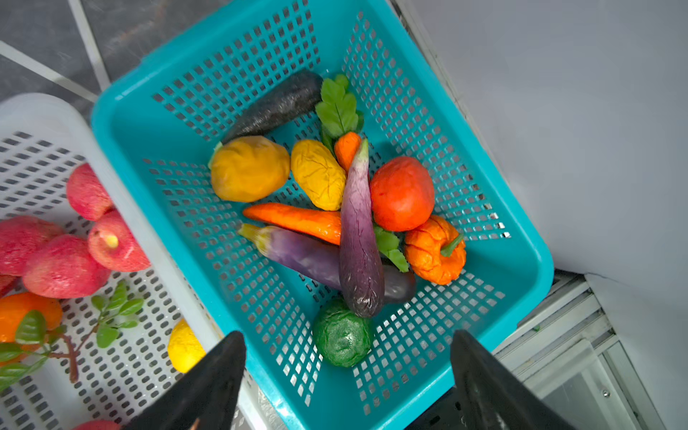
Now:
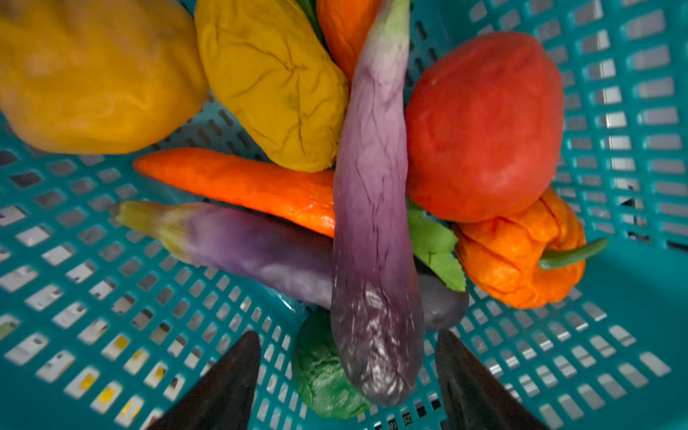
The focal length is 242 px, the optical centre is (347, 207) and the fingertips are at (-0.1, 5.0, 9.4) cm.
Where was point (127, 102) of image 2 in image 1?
[264, 179]
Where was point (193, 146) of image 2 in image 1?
[274, 202]
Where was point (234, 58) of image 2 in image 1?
[307, 164]
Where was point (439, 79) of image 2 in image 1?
[380, 171]
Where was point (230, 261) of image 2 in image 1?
[286, 255]
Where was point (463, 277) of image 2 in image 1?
[406, 263]
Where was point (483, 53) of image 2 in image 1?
[394, 162]
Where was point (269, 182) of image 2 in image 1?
[310, 215]
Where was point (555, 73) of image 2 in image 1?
[421, 168]
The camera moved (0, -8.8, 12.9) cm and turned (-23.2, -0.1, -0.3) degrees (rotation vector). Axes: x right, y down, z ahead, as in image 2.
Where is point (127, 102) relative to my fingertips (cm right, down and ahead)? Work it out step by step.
In image 1: (264, 179)
Lens distortion: small
Without the rotation = (264, 179) rotated by (23.2, 0.1, 0.3) degrees = (253, 68)
Shift in x = 253 - 127 = 126 px
Pixels from centre = 253 - 347 = -94 px
Depth = (focal length * move right - pixels from centre * move ahead) / shift = (242 * 0 - (-94) * 12.9) / 126 = (0 - (-1212.6)) / 126 = 1212.6 / 126 = 9.6 cm
Right of the camera ~ -8.8 cm
Down from the camera ~ -3.9 cm
From the fingertips = (right, down, depth) - fingertips = (-8.8, -3.9, 9.6) - (-0.1, 5.0, 9.4) = (-8.7, -8.9, 0.2) cm
Is that point where the fingertips would close? no
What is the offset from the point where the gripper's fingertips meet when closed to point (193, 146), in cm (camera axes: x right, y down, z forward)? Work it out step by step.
In image 1: (274, 202)
Lens distortion: small
Without the rotation = (274, 202) rotated by (23.2, 0.1, 0.3) degrees = (268, 97)
Shift in x = 268 - 193 = 75 px
Pixels from centre = 268 - 347 = -79 px
Depth = (focal length * move right - pixels from centre * move ahead) / shift = (242 * 0 - (-79) * 12.9) / 75 = (0 - (-1019.1)) / 75 = 1019.1 / 75 = 13.6 cm
Right of the camera ~ -8.7 cm
Down from the camera ~ -3.2 cm
From the fingertips = (right, down, depth) - fingertips = (-8.7, -3.2, 13.6) - (-0.1, 5.0, 9.4) = (-8.6, -8.2, 4.2) cm
Is that point where the fingertips would close? no
